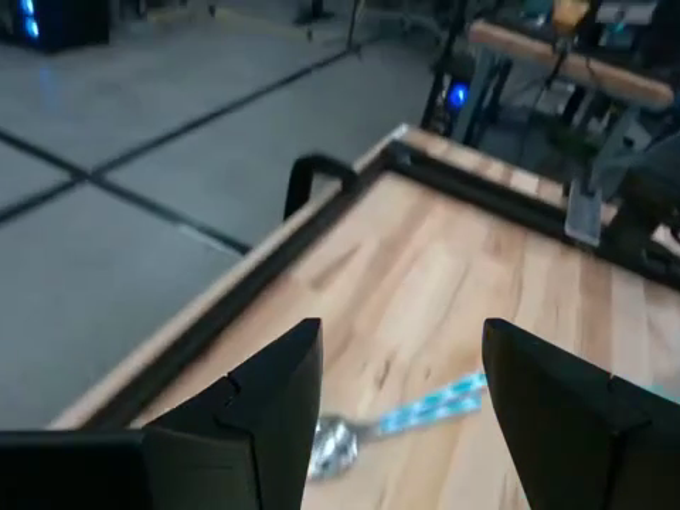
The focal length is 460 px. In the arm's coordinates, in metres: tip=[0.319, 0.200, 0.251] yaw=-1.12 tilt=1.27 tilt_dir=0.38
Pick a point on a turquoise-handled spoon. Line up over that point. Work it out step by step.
Turquoise-handled spoon: at (398, 417)
Spot straight below the gripper: below the image
Offset right in the image ~ 0.070 m
Offset up in the image ~ 0.146 m
Image right, in the arm's axes = (cos(yaw), sin(yaw)) = (cos(-1.12), sin(-1.12)) = (0.436, -0.900)
Image up, in the arm's axes = (-sin(yaw), cos(yaw)) = (0.900, 0.436)
Move = offset right * image right + offset up * image up = 0.070 * (0.436, -0.900) + 0.146 * (0.900, 0.436) = (0.162, 0.001) m
New position = tip + move = (0.319, 0.200) + (0.162, 0.001) = (0.481, 0.201) m
Distance to move = sqrt(0.162**2 + 0.001**2) = 0.162 m
Lined up before moving (within 0.02 m)? 0.162 >= 0.02, so no
